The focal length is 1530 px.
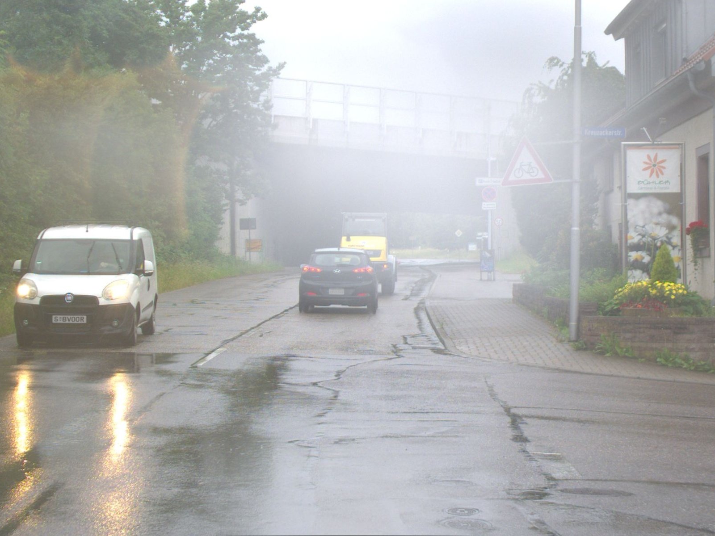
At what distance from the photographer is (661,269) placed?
2425 cm

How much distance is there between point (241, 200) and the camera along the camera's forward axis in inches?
2931

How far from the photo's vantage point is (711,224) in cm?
2497

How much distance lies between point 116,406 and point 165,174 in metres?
33.5

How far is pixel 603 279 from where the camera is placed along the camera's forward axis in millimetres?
28151

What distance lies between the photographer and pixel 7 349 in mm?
21121

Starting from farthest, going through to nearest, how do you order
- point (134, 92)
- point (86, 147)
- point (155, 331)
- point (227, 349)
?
point (134, 92) → point (86, 147) → point (155, 331) → point (227, 349)

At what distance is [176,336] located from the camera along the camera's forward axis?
78.2ft

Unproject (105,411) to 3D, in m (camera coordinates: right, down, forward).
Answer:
(-3.57, 2.01, 21.64)

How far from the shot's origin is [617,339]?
21.4m

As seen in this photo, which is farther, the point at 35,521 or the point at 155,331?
the point at 155,331

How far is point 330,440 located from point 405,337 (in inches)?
539

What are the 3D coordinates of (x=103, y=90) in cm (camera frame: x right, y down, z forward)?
(-814, -565, 4891)

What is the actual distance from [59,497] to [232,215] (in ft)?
212

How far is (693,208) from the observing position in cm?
2425

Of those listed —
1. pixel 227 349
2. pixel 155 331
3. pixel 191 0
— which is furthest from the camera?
pixel 191 0

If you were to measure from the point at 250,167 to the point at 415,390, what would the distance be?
6245cm

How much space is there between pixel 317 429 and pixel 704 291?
15151 mm

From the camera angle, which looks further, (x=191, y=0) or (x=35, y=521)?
(x=191, y=0)

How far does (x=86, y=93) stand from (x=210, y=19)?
105 feet

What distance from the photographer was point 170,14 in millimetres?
76989

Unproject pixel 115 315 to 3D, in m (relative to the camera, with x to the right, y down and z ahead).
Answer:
(-3.41, 0.66, 21.58)

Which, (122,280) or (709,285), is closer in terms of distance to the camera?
(122,280)
